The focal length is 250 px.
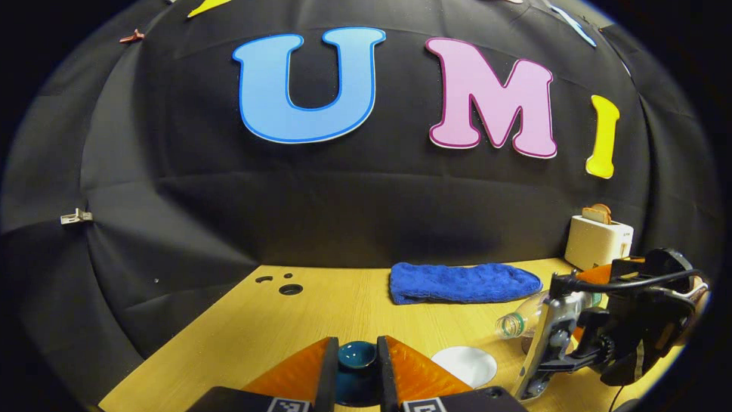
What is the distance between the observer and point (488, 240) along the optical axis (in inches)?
21.86

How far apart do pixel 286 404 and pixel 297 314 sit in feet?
1.26

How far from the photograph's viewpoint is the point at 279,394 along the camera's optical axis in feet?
0.21

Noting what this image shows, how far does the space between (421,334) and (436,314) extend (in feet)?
0.23

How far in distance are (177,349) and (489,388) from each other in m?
0.43

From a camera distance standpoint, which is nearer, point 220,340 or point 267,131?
point 220,340

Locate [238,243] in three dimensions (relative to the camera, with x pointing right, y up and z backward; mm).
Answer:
(-334, -104, -572)

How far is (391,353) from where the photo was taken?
10.8cm

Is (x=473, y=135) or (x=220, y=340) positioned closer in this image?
(x=220, y=340)

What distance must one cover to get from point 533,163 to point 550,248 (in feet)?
0.99

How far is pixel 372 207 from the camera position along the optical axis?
53.1cm

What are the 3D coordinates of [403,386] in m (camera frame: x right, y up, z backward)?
(0.017, -0.085, -0.075)

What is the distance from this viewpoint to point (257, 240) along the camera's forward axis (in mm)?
573

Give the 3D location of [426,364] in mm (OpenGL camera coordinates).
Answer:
(31, -87, -93)

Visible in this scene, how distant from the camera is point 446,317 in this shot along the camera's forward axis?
38.1 cm

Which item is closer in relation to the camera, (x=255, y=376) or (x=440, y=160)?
(x=255, y=376)

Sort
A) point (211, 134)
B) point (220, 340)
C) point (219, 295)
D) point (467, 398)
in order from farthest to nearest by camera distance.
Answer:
1. point (219, 295)
2. point (211, 134)
3. point (220, 340)
4. point (467, 398)

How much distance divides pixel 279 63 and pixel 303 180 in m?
0.30

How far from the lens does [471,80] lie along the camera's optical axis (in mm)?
430

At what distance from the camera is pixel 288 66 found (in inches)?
16.05

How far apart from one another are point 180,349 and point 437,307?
47.3cm

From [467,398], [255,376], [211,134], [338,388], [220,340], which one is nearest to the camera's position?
[467,398]

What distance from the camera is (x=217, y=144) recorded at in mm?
459
